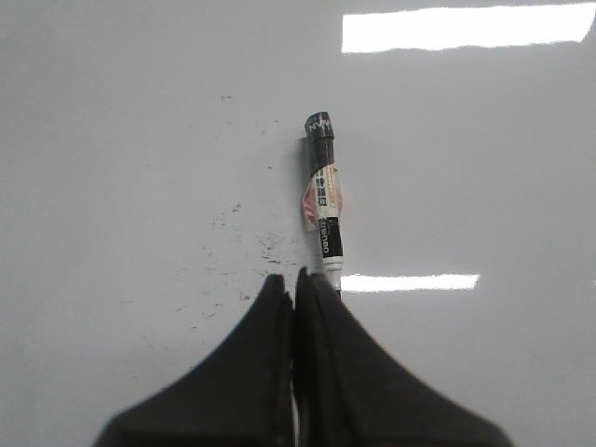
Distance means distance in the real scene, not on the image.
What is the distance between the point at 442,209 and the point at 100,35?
12.10 inches

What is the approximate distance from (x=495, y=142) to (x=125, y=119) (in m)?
0.29

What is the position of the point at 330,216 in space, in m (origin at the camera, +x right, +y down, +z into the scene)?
(0.022, 0.008, 0.322)

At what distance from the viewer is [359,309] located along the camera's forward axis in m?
0.34

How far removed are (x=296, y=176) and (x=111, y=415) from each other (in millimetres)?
213

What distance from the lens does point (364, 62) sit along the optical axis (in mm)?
376

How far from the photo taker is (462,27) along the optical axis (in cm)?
38.1

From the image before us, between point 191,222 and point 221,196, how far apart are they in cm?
2.9

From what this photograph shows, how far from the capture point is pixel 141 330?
1.081 feet

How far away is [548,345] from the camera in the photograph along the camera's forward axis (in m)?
0.33

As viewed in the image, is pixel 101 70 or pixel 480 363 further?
pixel 101 70

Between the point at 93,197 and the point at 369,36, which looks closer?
the point at 93,197

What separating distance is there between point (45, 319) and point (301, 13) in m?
0.31

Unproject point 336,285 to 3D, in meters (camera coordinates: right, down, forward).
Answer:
(0.027, 0.056, 0.320)

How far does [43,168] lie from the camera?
35.4cm

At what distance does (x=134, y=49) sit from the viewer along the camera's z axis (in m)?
0.38

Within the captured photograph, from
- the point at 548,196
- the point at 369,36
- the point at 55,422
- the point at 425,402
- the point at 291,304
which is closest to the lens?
the point at 425,402

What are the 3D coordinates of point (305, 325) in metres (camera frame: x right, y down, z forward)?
(0.002, 0.027, 0.102)

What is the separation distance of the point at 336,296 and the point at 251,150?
26.6 cm

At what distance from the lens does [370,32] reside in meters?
0.38

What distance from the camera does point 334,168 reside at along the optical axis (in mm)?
337

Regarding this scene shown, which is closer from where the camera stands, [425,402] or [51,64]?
[425,402]

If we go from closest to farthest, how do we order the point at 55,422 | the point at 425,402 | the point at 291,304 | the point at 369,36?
the point at 425,402
the point at 291,304
the point at 55,422
the point at 369,36
